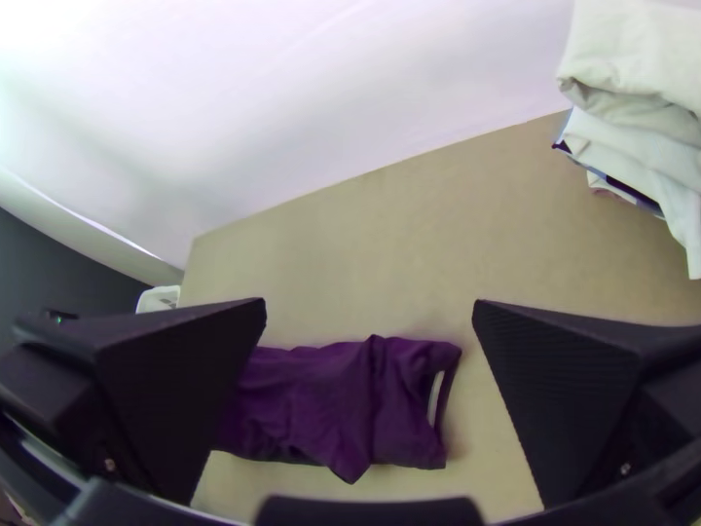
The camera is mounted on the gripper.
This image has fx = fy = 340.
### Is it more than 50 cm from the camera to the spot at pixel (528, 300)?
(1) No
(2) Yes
1

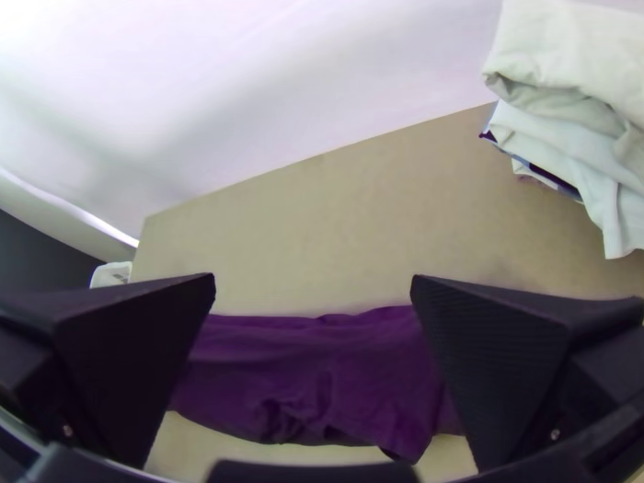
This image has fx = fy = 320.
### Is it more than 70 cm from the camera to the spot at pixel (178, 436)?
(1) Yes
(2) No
2

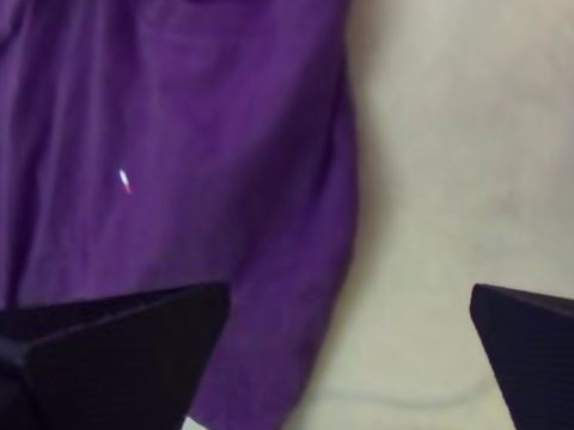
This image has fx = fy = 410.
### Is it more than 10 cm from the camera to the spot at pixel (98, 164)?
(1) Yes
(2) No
1

